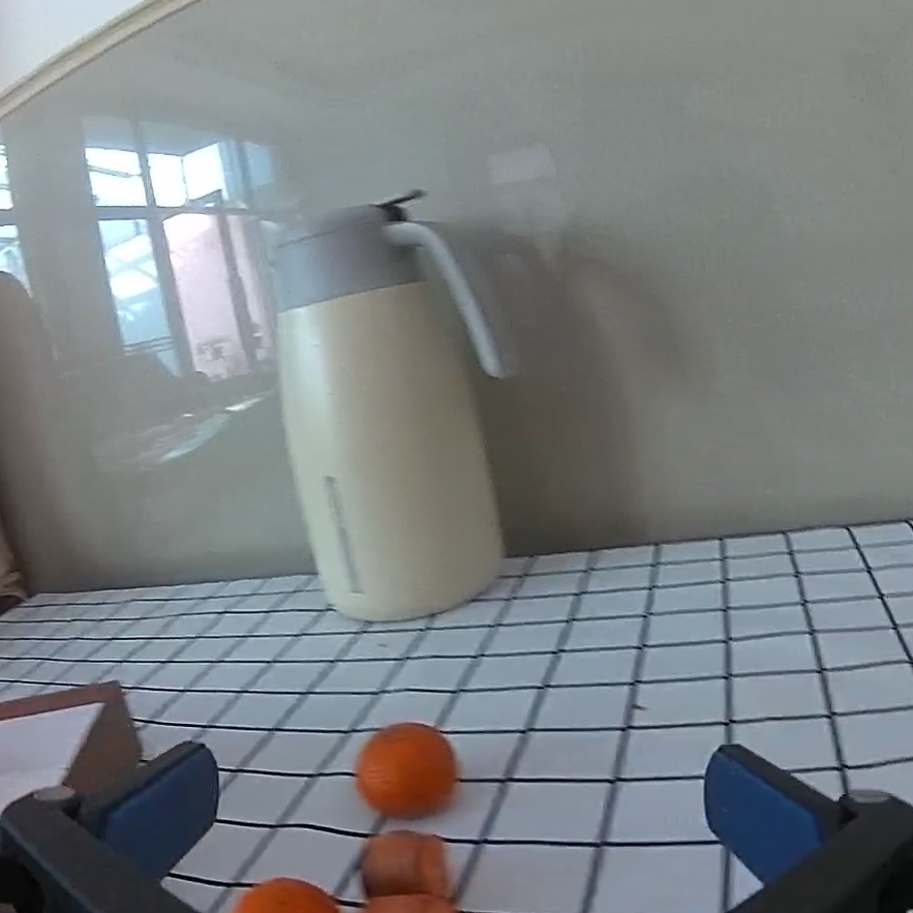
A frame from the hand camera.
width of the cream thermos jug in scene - 127mm.
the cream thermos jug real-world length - 267mm.
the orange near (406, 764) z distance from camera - 301mm.
